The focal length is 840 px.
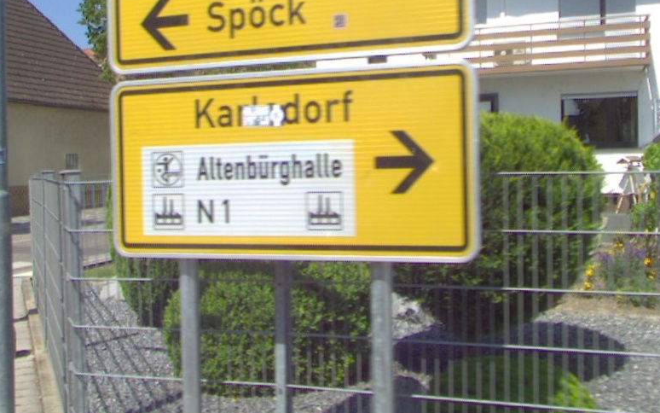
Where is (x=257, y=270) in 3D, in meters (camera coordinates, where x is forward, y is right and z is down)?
(3.38, -0.30, 0.25)

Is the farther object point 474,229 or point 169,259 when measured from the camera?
point 169,259

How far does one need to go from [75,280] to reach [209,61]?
1205 mm

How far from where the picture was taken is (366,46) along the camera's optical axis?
2.82 meters

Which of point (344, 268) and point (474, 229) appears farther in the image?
point (344, 268)

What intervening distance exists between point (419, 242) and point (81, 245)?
163 cm

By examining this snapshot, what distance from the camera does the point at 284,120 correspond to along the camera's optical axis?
3141 millimetres

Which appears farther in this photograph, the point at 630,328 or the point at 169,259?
the point at 630,328

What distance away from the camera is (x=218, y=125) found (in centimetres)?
300

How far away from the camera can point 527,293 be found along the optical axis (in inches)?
192

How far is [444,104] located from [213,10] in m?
0.91

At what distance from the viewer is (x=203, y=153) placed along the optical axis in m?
3.02

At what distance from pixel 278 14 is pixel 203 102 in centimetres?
41

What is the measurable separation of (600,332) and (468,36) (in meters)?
4.53

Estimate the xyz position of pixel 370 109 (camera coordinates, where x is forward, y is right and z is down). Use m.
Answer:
(2.80, 0.13, -0.31)

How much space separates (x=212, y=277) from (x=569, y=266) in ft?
7.73

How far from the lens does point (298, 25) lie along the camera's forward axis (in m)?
2.87

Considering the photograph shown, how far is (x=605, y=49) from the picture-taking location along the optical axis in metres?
20.7

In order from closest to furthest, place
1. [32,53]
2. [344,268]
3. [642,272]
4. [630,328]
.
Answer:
[344,268] → [630,328] → [642,272] → [32,53]

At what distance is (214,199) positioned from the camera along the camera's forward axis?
303 cm

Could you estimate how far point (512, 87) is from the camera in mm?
3106

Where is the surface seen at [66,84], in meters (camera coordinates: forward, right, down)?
(31.27, -10.10, -4.49)

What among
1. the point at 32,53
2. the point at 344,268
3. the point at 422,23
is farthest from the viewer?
the point at 32,53
